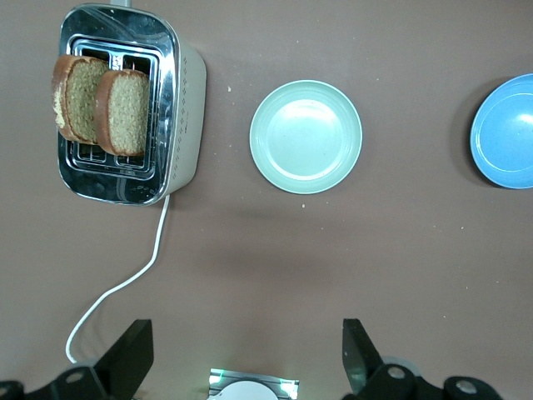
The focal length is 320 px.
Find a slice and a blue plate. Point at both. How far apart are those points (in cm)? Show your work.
Slice: pixel (121, 108), depth ≈ 38.8 cm
Blue plate: pixel (502, 127), depth ≈ 56.6 cm
Difference across the image ≈ 59.3 cm
Depth difference = 56.6 - 38.8 = 17.8 cm
Total distance = √(difference across the image² + depth difference²) = √(59.3² + 17.8²) = 61.9 cm
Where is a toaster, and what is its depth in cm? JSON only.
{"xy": [127, 37], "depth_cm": 39.1}
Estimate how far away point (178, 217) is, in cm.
62.8
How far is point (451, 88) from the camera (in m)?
0.566
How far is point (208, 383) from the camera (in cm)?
71.0
